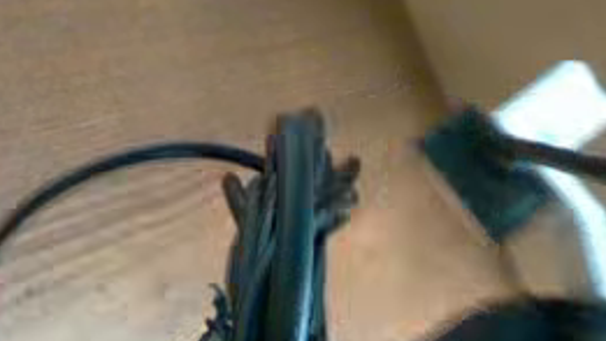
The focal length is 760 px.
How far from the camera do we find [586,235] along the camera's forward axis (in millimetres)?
220

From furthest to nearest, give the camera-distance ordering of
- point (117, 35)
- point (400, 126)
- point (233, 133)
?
1. point (400, 126)
2. point (233, 133)
3. point (117, 35)

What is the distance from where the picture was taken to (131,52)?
1.512 feet

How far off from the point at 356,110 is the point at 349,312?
0.21 meters

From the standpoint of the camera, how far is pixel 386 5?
0.88 metres

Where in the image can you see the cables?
(282, 221)

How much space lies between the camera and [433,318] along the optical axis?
2.321ft

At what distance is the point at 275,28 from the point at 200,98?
14.8 centimetres

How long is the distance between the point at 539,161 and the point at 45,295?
24.0 cm

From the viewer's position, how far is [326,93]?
66.8 cm

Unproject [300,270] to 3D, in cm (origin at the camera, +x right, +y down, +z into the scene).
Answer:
(0.0, 1.2, 9.1)

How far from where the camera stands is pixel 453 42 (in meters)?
0.92

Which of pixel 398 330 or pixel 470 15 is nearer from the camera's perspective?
pixel 398 330

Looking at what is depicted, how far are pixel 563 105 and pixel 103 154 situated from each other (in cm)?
26.3

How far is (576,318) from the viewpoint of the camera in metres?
0.20

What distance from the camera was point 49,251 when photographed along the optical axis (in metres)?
0.36

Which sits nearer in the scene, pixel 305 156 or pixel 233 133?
pixel 305 156

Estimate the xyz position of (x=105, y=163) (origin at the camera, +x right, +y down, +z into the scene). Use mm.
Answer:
(-109, -4, 414)
